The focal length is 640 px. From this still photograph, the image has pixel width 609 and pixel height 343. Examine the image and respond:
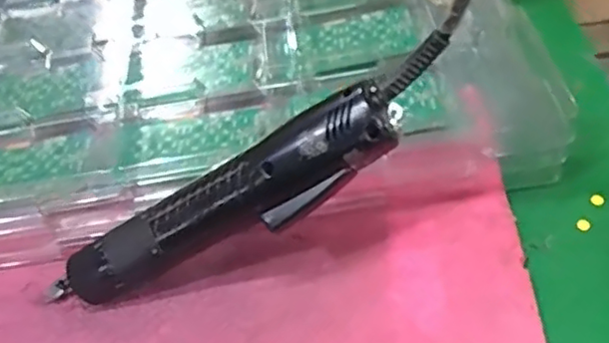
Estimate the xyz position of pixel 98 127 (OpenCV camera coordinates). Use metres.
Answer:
(-0.135, -0.029, 0.417)

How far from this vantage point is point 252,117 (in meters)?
0.415

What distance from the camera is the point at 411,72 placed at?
0.991 feet

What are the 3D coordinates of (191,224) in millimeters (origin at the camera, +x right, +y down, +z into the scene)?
(-60, 28, 337)

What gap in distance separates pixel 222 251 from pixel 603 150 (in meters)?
0.241

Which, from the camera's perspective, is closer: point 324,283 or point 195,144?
point 324,283

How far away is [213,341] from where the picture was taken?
13.60 inches

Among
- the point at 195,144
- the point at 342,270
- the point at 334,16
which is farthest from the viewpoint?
the point at 334,16

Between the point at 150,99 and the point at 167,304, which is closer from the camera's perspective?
the point at 167,304

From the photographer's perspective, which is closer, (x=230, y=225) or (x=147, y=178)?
(x=230, y=225)

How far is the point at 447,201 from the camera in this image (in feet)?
1.244

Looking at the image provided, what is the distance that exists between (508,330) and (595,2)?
3.878 ft

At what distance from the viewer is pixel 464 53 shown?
42.6cm

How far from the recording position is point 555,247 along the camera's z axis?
1.198 ft

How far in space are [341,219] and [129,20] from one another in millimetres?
228

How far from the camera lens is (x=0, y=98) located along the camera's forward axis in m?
0.457

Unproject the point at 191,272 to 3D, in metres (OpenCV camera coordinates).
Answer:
(-0.066, 0.059, 0.372)

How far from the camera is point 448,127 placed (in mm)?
395

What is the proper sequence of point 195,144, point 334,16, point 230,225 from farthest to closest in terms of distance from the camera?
1. point 334,16
2. point 195,144
3. point 230,225

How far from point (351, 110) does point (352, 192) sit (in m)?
0.093

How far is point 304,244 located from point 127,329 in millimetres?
110

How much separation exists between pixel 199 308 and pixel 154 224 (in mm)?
56

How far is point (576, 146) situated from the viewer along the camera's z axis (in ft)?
1.300
